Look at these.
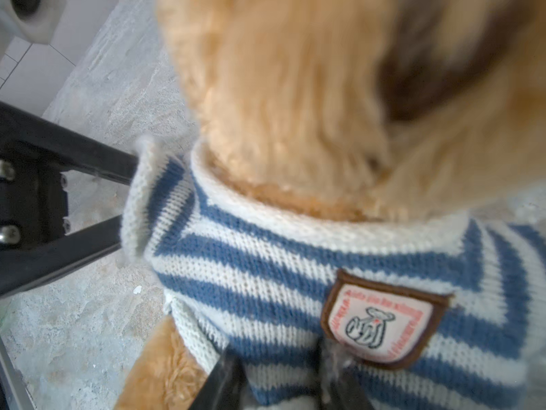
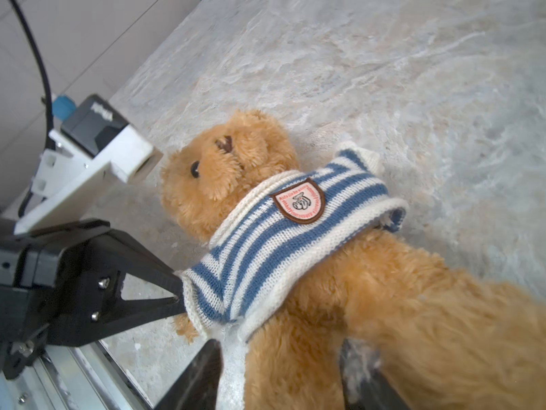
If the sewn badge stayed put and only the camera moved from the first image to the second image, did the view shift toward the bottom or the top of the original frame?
the bottom
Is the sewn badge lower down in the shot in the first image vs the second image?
yes
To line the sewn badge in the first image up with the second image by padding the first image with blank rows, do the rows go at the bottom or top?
bottom
